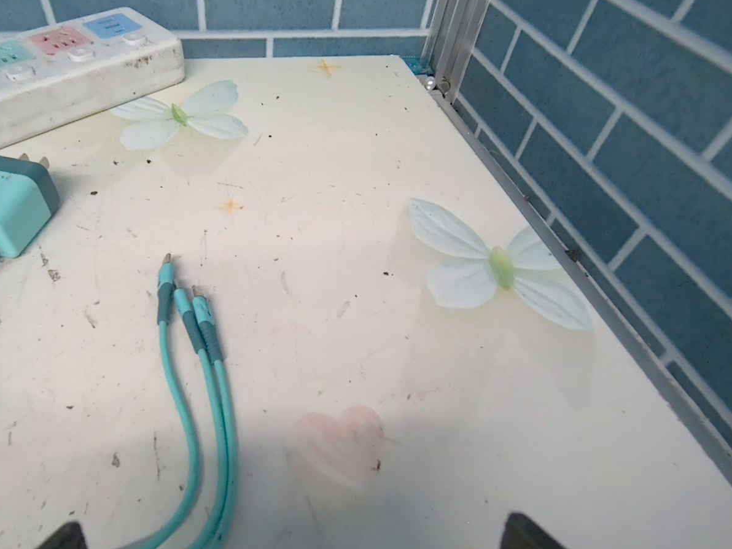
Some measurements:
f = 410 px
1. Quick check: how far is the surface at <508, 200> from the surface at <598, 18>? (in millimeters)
134 mm.
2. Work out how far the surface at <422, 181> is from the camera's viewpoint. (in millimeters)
300 mm.
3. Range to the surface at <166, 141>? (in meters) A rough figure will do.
0.27 m.
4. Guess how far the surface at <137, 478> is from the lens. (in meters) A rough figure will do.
0.14 m.
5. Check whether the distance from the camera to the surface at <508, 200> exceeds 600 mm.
No.
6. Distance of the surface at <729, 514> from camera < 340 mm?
Yes.
